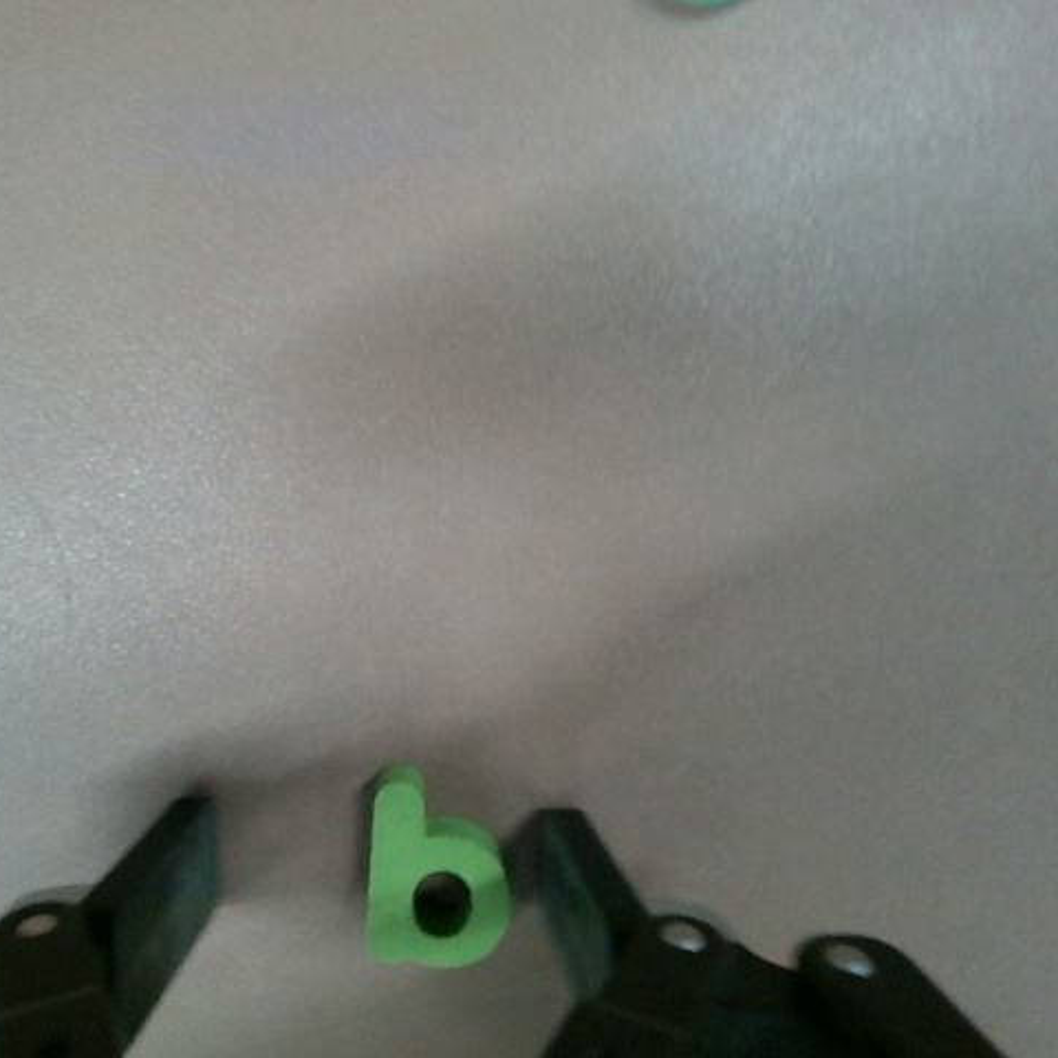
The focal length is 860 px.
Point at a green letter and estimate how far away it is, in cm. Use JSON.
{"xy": [439, 898], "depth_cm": 14.8}
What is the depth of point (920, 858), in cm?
14.7
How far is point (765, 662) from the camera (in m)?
0.144
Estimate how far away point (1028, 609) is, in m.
0.142
